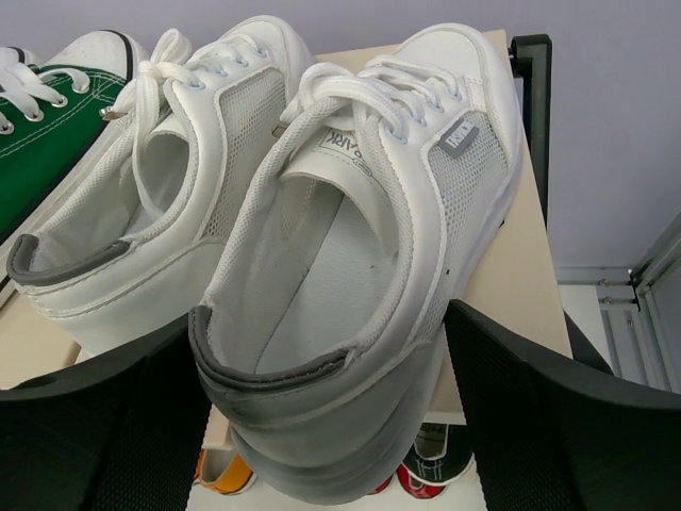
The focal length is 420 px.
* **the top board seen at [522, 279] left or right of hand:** right
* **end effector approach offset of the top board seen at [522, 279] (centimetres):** 2.9
